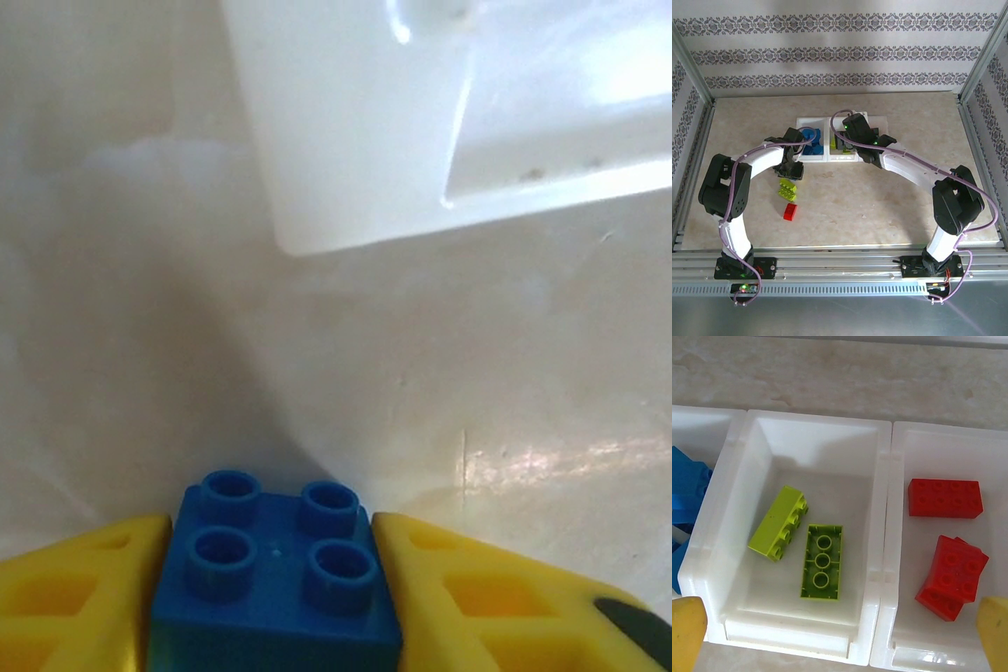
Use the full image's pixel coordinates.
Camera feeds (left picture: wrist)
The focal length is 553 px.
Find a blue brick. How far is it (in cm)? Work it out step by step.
Location: (274, 580)
Opposite edges: (163, 571), (381, 571)
Size in the image = 381 − 163 = 218 px
Real size ≈ 3.0 cm
Depth = focal length × real size / size in the image = 553 × 3.0 / 218 = 7.6 cm
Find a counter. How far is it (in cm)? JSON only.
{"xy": [38, 280], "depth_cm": 8.7}
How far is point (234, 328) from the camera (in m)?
0.09
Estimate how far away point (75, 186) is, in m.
0.08
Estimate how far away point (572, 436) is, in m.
0.09
